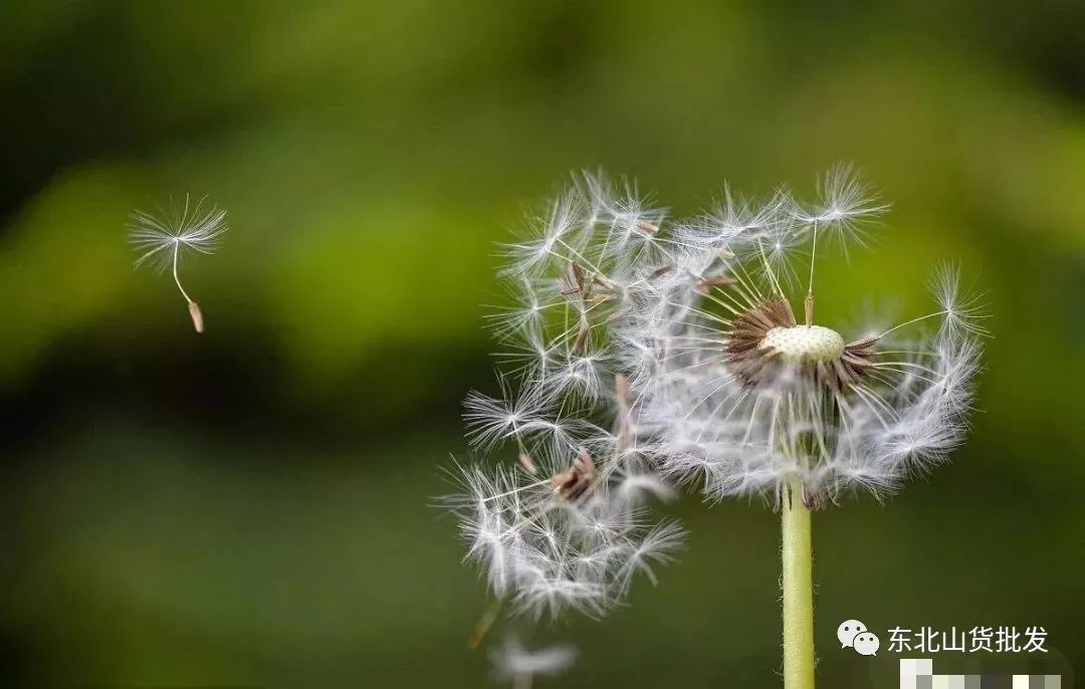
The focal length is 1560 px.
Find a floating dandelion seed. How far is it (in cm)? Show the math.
Pixel: (177, 240)
Endpoints: (172, 199), (197, 331)
Apparent size = √((197 − 172)² + (331 − 199)²) = 134 px
True size ≈ 1.6 cm
Distance = focal length × true size / apparent size = 1560 × 1.6 / 134 = 18.6 cm
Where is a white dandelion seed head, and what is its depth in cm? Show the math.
Pixel: (688, 384)
Endpoints: (445, 501), (957, 284)
Apparent size = √((957 − 445)² + (501 − 284)²) = 556 px
True size ≈ 5.4 cm
Distance = focal length × true size / apparent size = 1560 × 5.4 / 556 = 15.2 cm
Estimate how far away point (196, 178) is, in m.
0.187
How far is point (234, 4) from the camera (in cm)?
18.6
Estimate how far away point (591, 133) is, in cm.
18.7
